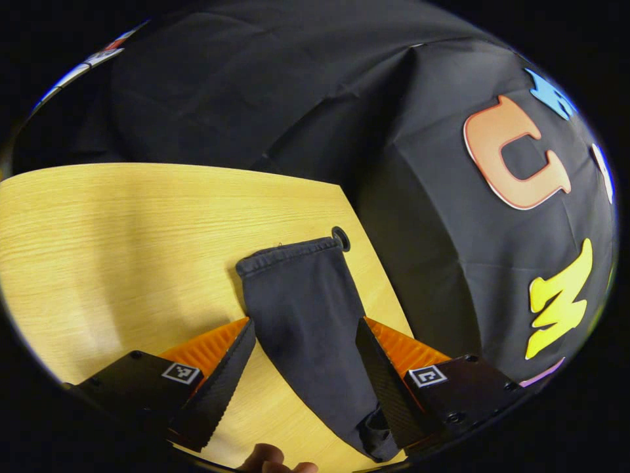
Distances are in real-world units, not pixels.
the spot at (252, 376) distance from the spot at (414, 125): 576 mm
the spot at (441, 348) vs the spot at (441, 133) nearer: the spot at (441, 133)
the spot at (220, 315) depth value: 157 mm
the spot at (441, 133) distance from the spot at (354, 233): 343 mm
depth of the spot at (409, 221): 440 mm
